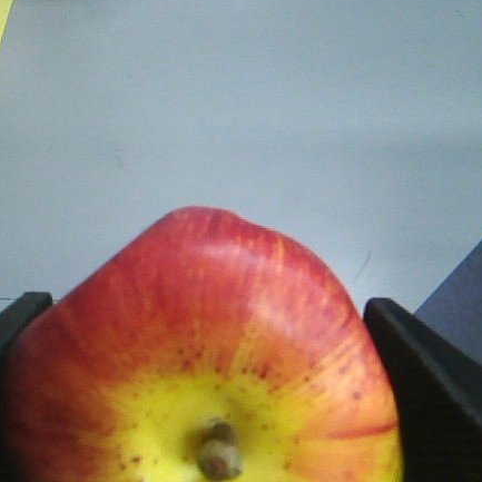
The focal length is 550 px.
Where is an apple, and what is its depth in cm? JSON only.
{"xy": [210, 356], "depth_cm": 8.9}
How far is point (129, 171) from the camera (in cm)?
130.9
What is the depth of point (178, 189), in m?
1.28
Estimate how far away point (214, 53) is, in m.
1.50
